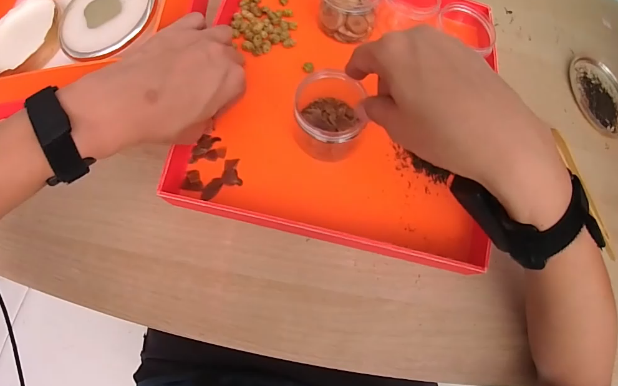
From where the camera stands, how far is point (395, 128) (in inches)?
9.28

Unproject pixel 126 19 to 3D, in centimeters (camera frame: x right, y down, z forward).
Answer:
(-16.7, -17.3, 31.5)

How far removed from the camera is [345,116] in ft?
1.16

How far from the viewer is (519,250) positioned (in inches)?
8.42

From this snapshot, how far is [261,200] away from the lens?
1.147 feet

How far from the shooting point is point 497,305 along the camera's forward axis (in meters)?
0.33

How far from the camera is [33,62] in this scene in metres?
0.33

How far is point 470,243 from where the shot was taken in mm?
342

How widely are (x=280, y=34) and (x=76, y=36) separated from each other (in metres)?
0.21

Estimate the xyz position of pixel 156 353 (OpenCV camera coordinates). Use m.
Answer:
(-0.235, 0.257, 0.539)

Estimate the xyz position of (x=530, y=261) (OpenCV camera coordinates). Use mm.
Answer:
(140, 38, 208)

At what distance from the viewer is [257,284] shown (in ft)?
1.10

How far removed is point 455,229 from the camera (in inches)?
13.60
